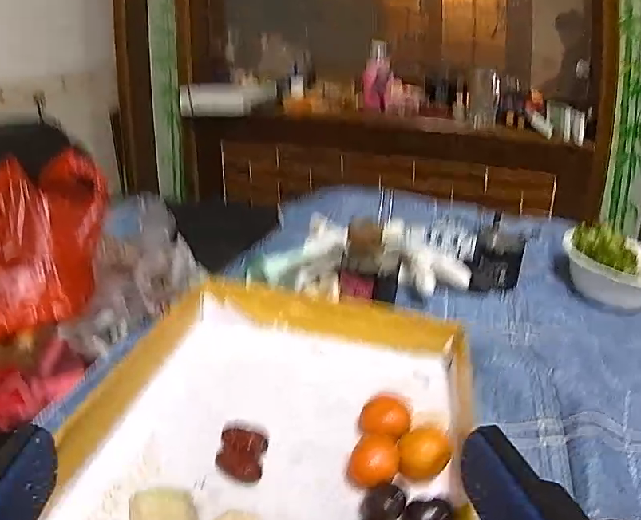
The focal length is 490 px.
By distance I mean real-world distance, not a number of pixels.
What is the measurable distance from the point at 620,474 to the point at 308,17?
1450mm

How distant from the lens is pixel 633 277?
46.7 cm

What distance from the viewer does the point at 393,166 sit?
128.4cm

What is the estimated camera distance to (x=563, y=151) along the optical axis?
1.162 meters

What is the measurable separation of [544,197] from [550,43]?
45.4cm

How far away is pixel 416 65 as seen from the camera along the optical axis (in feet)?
4.454

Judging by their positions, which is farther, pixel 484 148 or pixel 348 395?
pixel 484 148

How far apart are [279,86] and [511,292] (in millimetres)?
1111

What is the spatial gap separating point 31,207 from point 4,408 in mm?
355

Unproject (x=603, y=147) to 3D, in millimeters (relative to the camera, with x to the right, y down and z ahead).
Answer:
(762, -303, 1133)

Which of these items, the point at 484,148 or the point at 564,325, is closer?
the point at 564,325

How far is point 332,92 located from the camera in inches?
53.95

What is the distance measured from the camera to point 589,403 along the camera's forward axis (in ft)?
1.096

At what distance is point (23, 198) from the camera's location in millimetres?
755

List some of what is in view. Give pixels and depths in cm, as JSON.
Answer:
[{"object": "tray", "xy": [72, 429], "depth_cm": 24.5}]

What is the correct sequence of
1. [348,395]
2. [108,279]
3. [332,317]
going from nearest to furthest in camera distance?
1. [348,395]
2. [332,317]
3. [108,279]

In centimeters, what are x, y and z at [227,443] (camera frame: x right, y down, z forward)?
(-5.6, 11.4, 28.6)

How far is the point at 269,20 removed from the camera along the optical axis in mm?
1427
